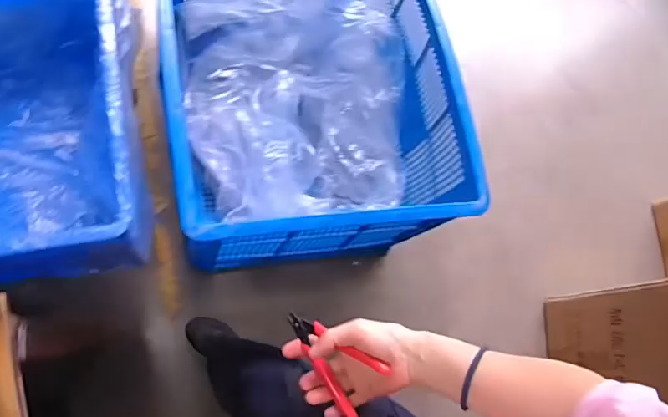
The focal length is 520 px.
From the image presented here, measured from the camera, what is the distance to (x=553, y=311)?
1.387 metres

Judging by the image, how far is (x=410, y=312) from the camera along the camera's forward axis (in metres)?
1.358

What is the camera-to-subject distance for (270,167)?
3.672ft

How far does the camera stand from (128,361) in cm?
112.4

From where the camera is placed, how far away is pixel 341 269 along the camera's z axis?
1314mm

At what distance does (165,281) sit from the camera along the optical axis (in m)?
1.205

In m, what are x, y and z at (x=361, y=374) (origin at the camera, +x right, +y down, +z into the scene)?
(0.032, 0.163, 0.494)

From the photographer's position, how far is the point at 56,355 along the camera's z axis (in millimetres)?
1030

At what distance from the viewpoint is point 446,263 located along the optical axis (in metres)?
1.402

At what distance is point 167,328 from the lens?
46.79 inches

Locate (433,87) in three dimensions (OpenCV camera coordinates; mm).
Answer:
(223, -259, 1075)

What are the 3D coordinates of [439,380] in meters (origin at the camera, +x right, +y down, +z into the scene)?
(0.101, 0.149, 0.440)
